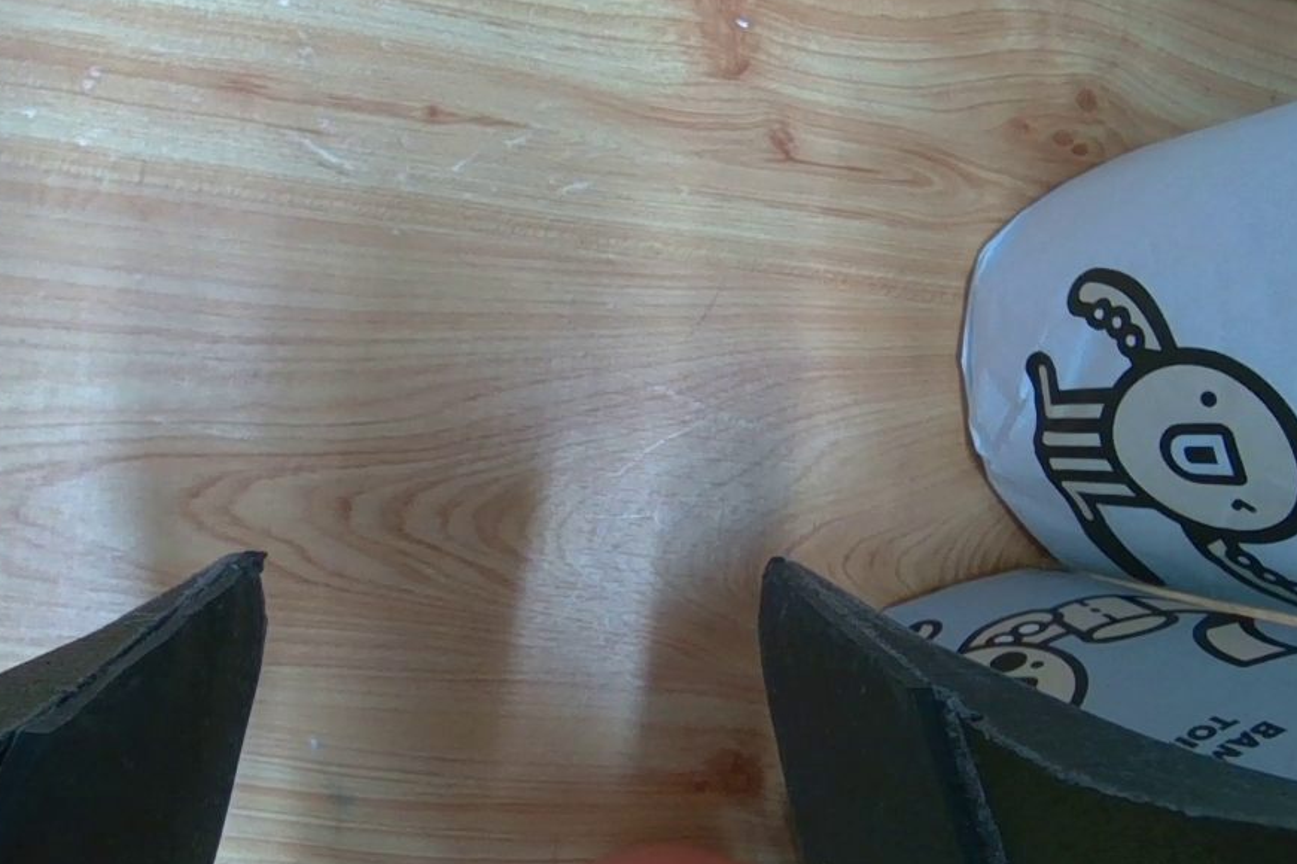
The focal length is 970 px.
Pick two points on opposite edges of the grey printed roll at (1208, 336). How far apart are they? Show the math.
Real size ≈ 9.0 cm
Endpoints: (1208, 130), (1208, 595)
Size in pixels = 595 - 130 = 465 px
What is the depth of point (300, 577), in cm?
19.7
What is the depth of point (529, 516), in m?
0.206
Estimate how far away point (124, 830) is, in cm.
9.3
